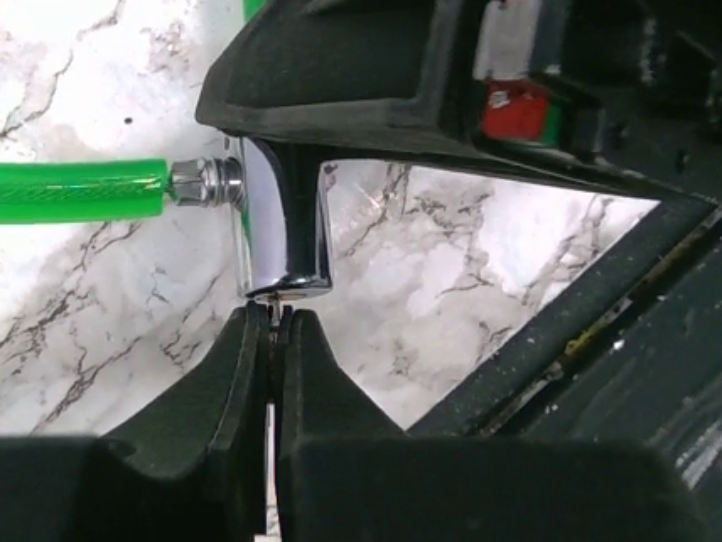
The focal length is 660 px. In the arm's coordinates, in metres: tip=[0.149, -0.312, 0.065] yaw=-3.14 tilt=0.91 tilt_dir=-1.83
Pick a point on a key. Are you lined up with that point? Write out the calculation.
Key: at (272, 311)
Going straight down, the gripper lands at: (231, 302)
Gap right in the picture ≈ -0.003 m
Gap up in the picture ≈ 0.004 m
Picture right, in the arm's axes = (cos(yaw), sin(yaw)) = (cos(-3.14), sin(-3.14)) = (-1.000, -0.002)
Picture up, in the arm's axes = (-sin(yaw), cos(yaw)) = (0.002, -1.000)
Move = gap right * picture right + gap up * picture up = -0.003 * (-1.000, -0.002) + 0.004 * (0.002, -1.000) = (0.003, -0.004) m
Target = tip + move = (0.149, -0.312) + (0.003, -0.004) = (0.152, -0.316) m
Length of the move = sqrt(0.003^2 + (-0.004)^2) = 0.005 m
Lined up (within 0.02 m)? 0.005 < 0.02, so yes
